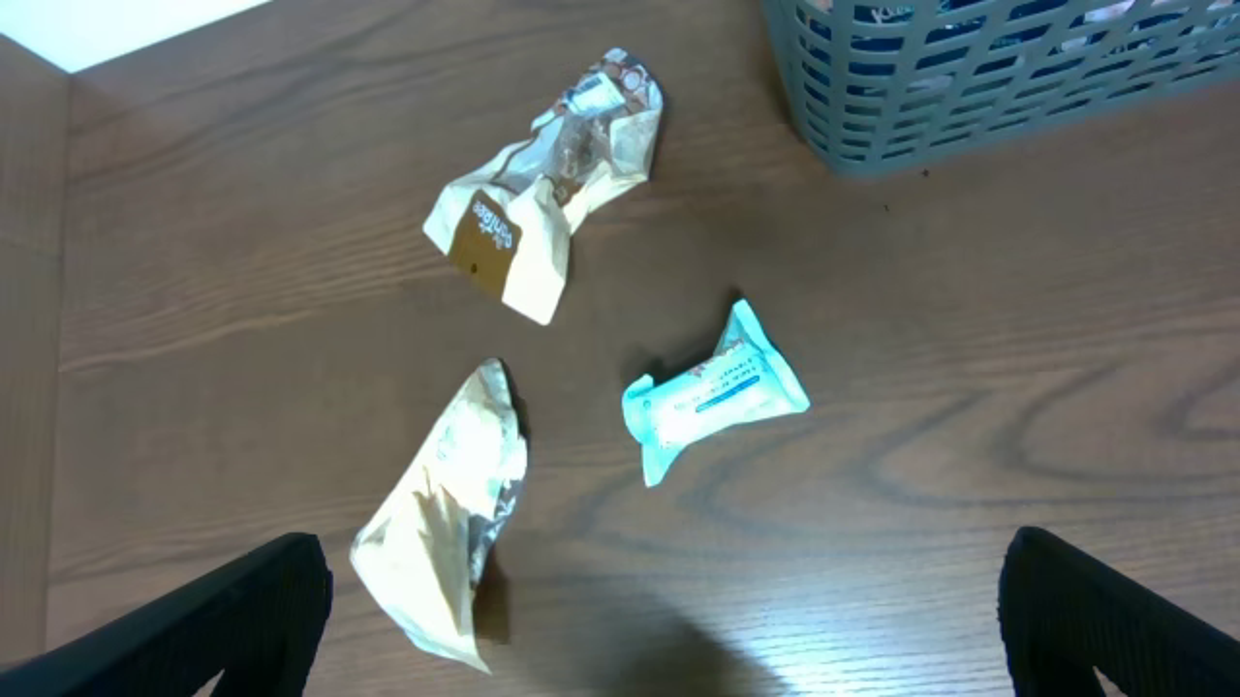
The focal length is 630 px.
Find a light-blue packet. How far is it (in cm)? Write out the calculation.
Position in the image: (743, 388)
Opposite edges: (629, 427), (778, 352)
Apparent size = sqrt((778 - 629)^2 + (427 - 352)^2) = 167 px
Real size ≈ 11.5 cm
Depth = focal length * real size / apparent size = 630 * 11.5 / 167 = 43.4 cm
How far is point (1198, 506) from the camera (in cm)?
38.1
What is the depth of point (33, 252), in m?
0.611
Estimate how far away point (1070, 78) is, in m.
0.355
